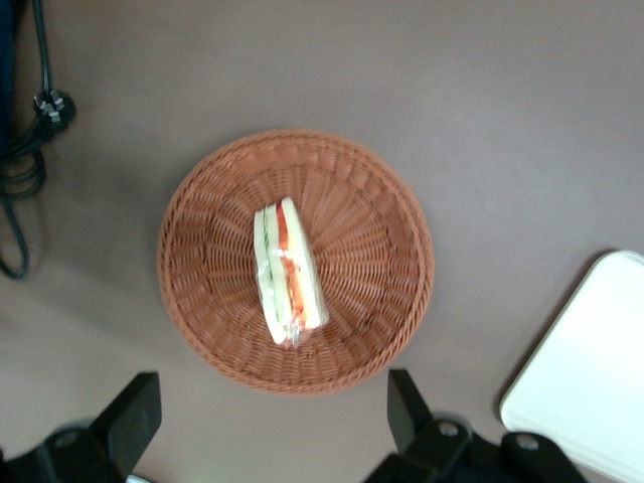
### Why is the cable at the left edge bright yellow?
The cable at the left edge is dark, not bright yellow.

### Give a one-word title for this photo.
Lunch

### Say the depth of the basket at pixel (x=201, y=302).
About 0.468 metres.

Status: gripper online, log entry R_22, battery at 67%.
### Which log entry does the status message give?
R_22

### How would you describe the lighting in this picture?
Soft and fairly dim

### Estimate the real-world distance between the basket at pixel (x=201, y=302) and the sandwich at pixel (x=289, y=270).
Around 0.150 metres.

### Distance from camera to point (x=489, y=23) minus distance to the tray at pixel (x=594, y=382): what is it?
Just about -0.086 metres.

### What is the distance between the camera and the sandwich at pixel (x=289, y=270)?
Maybe 0.380 metres.

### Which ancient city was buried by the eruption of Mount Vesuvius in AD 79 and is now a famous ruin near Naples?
Pompeii

